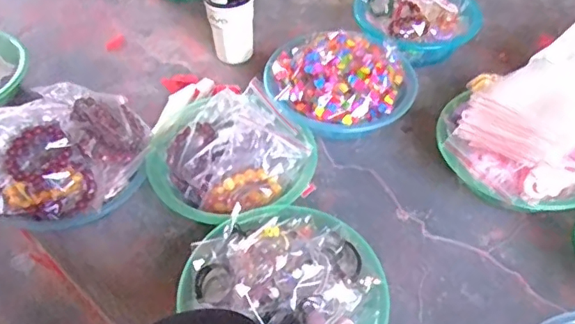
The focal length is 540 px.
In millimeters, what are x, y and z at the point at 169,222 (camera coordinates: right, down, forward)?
(-170, 87, 782)

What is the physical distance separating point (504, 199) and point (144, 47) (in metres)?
0.702

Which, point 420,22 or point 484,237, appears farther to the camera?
point 420,22

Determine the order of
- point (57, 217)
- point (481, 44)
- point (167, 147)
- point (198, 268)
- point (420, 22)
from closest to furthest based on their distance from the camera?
point (198, 268)
point (57, 217)
point (167, 147)
point (420, 22)
point (481, 44)

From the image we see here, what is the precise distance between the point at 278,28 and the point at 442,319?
2.185 feet

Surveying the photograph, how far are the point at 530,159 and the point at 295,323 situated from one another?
14.48 inches

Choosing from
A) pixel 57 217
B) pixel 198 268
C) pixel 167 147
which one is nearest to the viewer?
pixel 198 268

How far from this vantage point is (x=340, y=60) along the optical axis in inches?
33.71

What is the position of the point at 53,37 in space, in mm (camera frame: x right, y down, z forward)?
(-494, -263, 1136)

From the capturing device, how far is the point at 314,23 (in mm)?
1139

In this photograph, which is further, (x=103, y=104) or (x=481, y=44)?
(x=481, y=44)

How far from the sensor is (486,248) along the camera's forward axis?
74.4 centimetres

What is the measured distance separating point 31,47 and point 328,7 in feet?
2.072

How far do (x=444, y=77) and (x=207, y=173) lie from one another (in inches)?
19.73

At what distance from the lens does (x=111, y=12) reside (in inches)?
44.93

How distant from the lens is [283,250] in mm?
638

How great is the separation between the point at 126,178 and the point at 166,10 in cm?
53.8

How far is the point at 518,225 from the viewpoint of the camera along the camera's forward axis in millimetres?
778

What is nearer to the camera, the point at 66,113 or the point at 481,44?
the point at 66,113

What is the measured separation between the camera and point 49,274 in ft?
3.112

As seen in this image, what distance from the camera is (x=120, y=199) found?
75.1 centimetres

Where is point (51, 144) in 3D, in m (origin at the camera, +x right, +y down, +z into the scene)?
(-0.321, -0.024, 0.734)

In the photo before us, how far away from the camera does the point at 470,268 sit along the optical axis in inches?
28.56
